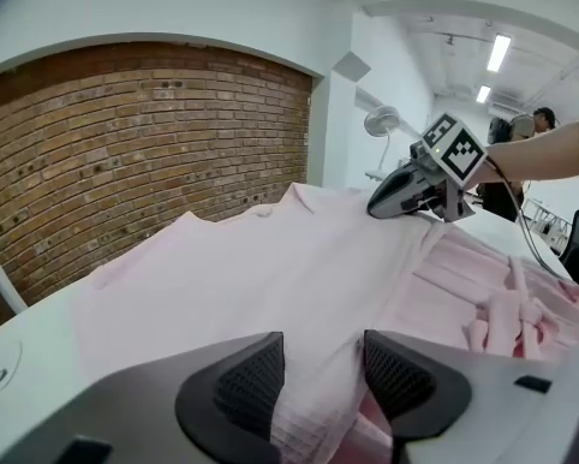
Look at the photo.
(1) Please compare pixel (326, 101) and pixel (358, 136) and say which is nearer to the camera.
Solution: Pixel (326, 101).
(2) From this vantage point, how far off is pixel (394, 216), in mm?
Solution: 261 millimetres.
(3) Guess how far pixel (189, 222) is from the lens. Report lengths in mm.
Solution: 235 millimetres.
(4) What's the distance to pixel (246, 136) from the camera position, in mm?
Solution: 1172 millimetres.
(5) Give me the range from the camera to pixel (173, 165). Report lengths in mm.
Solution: 931 millimetres.
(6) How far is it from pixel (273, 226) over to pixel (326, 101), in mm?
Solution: 1527 millimetres.
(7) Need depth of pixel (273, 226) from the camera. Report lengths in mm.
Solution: 254 millimetres.
